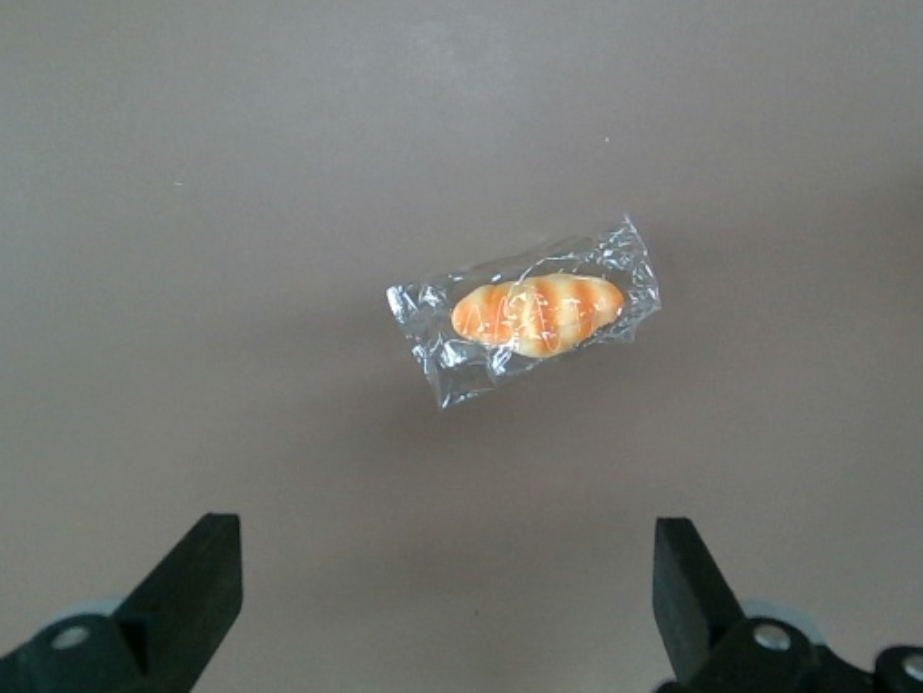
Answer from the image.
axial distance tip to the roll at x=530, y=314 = 36.7 cm.
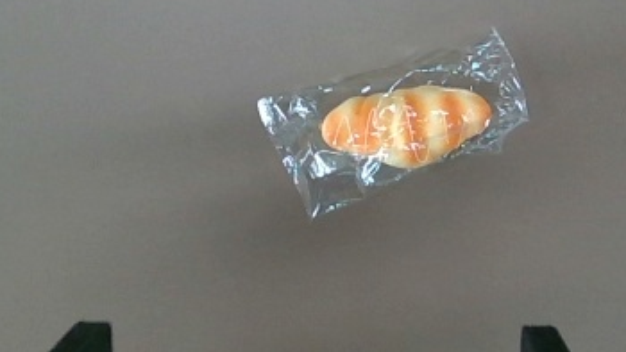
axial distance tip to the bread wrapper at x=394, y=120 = 36.8 cm.
